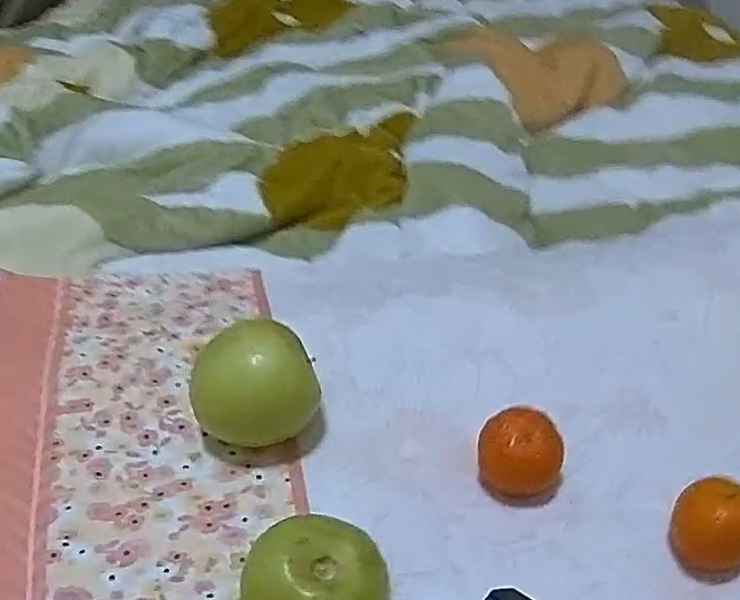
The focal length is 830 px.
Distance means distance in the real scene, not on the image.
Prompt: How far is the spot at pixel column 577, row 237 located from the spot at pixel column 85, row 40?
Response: 75.7 cm

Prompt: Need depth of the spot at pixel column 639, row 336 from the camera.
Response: 41.6 cm

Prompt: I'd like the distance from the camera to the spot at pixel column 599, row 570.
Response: 31.3 cm

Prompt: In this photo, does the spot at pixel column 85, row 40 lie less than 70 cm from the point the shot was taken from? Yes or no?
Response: no

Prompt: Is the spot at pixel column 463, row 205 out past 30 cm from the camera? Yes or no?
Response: yes

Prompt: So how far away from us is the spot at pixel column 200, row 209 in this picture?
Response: 80.7 cm

